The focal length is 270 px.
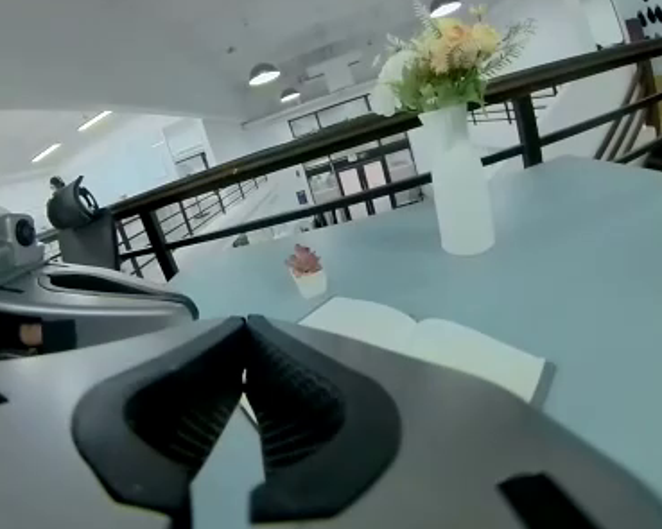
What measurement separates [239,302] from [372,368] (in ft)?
1.522

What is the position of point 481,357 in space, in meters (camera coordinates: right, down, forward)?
(0.150, 0.096, 0.276)

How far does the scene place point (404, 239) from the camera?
0.583 m

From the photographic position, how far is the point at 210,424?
92 mm

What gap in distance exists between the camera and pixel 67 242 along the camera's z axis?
0.769m

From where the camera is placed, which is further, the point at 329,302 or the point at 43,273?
the point at 329,302

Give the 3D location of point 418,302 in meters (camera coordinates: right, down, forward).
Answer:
(0.121, 0.054, 0.398)

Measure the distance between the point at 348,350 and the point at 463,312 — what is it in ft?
1.020

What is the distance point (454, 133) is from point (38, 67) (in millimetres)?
3091

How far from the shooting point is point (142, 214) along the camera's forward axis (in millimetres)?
882

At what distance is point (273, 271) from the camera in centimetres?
59.9

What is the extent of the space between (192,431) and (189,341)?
31mm

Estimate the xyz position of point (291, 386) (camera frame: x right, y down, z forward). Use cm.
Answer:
(-1.1, 3.9, 8.7)

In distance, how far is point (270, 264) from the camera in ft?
2.095

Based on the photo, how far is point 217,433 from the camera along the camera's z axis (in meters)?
0.098

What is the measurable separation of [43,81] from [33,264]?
9.814ft

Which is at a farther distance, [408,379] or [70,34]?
[70,34]

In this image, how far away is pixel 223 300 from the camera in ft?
1.722

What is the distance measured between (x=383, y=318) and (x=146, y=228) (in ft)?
3.190

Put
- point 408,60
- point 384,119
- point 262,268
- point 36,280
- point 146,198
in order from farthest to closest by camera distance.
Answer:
point 146,198 → point 384,119 → point 262,268 → point 408,60 → point 36,280

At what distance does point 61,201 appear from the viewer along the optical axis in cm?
67.4

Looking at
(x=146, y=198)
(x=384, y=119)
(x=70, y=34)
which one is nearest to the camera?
(x=384, y=119)

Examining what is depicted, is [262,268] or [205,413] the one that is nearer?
[205,413]
